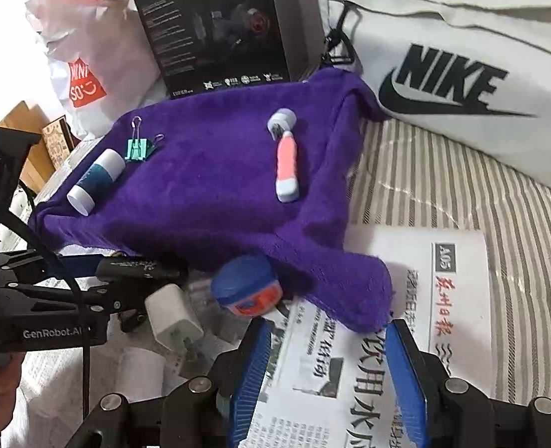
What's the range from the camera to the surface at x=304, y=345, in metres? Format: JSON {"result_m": 0.159}
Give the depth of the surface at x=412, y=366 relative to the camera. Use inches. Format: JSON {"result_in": 3.1}
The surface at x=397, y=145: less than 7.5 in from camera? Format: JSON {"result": false}
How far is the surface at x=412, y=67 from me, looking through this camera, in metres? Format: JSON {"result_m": 0.211}
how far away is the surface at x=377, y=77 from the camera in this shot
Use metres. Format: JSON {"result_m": 0.248}
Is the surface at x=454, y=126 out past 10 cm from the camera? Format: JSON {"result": true}
